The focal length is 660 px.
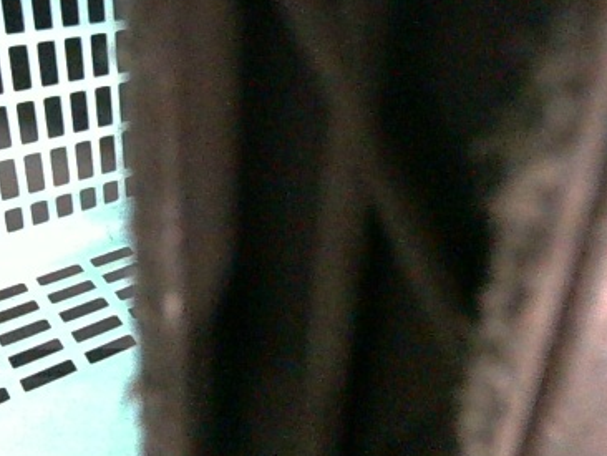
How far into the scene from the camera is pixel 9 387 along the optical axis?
26.8 cm

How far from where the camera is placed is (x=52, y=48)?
28.5 cm

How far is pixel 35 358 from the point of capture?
28.3 cm

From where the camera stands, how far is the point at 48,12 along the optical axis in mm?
276

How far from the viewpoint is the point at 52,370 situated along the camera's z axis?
0.278 m
